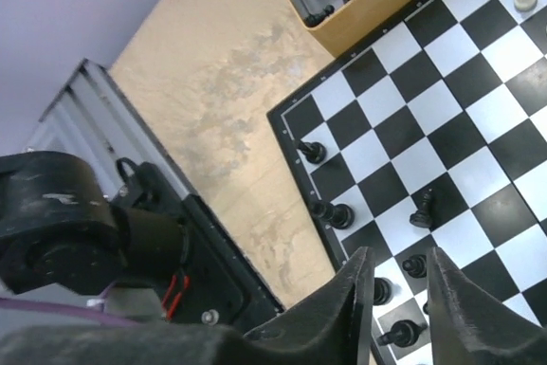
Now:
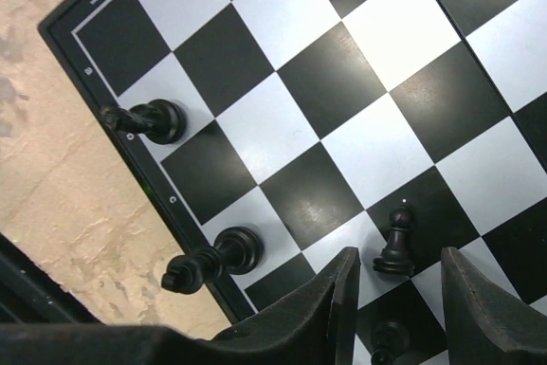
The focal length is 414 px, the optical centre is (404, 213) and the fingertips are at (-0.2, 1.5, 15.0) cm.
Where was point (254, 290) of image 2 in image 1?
[346, 241]
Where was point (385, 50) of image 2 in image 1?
[426, 116]
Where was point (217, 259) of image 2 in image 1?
[329, 221]
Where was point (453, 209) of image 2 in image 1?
[455, 193]
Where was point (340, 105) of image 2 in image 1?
[402, 142]
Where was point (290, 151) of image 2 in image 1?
[375, 166]
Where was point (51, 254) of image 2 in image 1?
[240, 231]
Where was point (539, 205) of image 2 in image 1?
[502, 190]
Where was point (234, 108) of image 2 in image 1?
[350, 146]
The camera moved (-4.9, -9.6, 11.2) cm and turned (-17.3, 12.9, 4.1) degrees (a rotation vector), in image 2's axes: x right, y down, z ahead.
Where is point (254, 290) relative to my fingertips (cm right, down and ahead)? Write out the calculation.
In image 1: (346, 241)
Lens distortion: small
With the camera's turn undone = (346, 241) rotated by (17.3, -12.9, -4.1) degrees = (240, 120)
Disparity in y = 120 - 290 = -170 px
Pixels from centre = 120 - 213 = -93 px
Depth = (focal length * move down - pixels from centre * move ahead) / disparity = (414 * (-9.6) - (-93) * 11.2) / (-170) = (-3974.4 - (-1041.6)) / (-170) = -2932.8 / (-170) = 17.3 cm
Right of the camera = (x - centre x) * depth / focal length = (254 - 404) * 17.3 / 414 = -6.3 cm
Down from the camera = (y - centre y) * depth / focal length = (290 - 213) * 17.3 / 414 = 3.2 cm
From the fingertips = (right, down, depth) - fingertips = (-6.3, 3.2, 17.3) - (-0.2, 1.5, 15.0) = (-6.1, 1.7, 2.3) cm
Is that point where the fingertips would close? no
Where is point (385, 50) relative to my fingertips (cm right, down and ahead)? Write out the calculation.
In image 1: (426, 116)
Lens distortion: small
With the camera's turn undone = (426, 116) rotated by (17.3, -12.9, -4.1) degrees = (315, -32)
Disparity in y = -32 - 50 = -82 px
Pixels from centre = -32 - 213 = -245 px
Depth = (focal length * move down - pixels from centre * move ahead) / disparity = (414 * (-9.6) - (-245) * 11.2) / (-82) = (-3974.4 - (-2744)) / (-82) = -1230.4 / (-82) = 15.0 cm
Right of the camera = (x - centre x) * depth / focal length = (385 - 404) * 15.0 / 414 = -0.7 cm
Down from the camera = (y - centre y) * depth / focal length = (50 - 213) * 15.0 / 414 = -5.9 cm
From the fingertips = (right, down, depth) - fingertips = (-0.7, -5.9, 15.0) - (-0.2, 1.5, 15.0) = (-0.5, -7.4, 0.0) cm
Is that point where the fingertips would close? no
